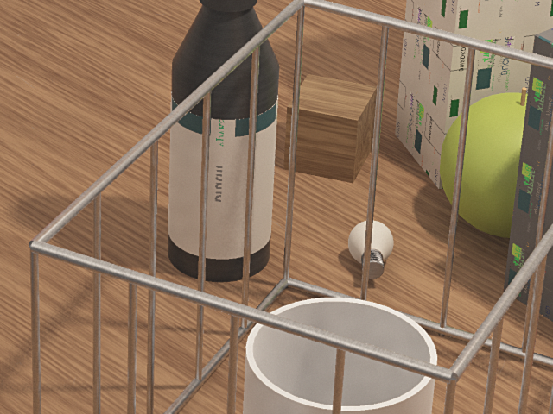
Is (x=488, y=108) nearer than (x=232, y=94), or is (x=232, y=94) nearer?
(x=232, y=94)

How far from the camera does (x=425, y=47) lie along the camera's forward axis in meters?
1.227

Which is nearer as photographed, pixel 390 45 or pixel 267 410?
pixel 267 410

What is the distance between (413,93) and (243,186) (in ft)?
0.573

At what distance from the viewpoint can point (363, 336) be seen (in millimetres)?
1013

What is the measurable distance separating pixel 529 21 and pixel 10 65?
34.1 centimetres

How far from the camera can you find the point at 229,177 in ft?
3.657

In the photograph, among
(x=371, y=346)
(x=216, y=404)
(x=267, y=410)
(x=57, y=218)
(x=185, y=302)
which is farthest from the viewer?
(x=185, y=302)

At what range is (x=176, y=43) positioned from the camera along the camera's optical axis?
4.521 feet

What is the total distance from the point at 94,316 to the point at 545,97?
27.9cm

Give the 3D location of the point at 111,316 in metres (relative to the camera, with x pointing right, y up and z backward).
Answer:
(-0.086, -0.057, -1.119)

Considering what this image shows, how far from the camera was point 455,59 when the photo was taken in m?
1.195

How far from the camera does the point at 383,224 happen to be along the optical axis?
1.163 m

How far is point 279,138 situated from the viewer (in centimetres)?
128.2

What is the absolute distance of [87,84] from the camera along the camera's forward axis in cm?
132.7

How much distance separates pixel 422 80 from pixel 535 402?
9.57 inches

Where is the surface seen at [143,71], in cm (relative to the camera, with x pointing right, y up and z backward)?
(-8.4, 8.5, -134.5)

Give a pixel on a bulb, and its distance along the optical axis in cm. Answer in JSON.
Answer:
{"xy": [377, 247], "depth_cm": 115.2}
